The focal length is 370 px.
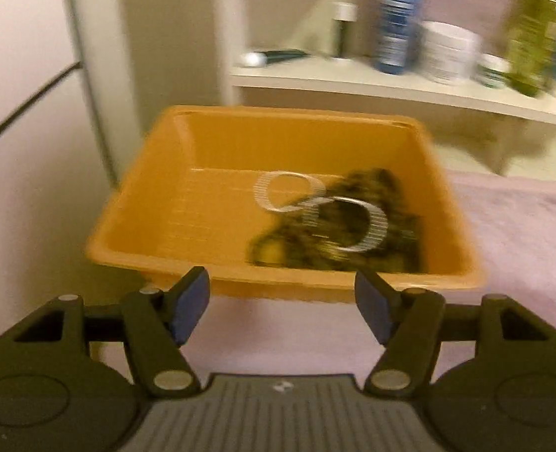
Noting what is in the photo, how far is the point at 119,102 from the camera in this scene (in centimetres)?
44.8

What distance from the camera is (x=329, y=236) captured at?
306mm

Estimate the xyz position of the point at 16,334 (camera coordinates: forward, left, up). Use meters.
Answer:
(0.069, 0.061, -0.027)

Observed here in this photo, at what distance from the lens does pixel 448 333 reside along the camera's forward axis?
0.084 meters

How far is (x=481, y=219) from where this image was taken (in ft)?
1.148

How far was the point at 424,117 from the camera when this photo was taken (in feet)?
1.510

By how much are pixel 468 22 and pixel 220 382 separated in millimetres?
453

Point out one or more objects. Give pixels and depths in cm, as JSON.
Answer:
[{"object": "orange plastic tray", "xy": [173, 187], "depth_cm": 35.0}]

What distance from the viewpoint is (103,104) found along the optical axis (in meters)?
0.449

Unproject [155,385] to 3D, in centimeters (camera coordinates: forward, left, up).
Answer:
(6.0, 2.2, -2.9)

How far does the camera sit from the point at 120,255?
23.4cm

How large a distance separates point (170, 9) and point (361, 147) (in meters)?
0.293

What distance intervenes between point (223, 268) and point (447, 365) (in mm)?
178

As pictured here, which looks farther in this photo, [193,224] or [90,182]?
[90,182]

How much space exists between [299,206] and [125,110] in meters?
0.290

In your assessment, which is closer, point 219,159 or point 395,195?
point 395,195

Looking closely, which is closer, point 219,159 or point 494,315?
point 494,315

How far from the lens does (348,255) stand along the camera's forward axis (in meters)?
0.294
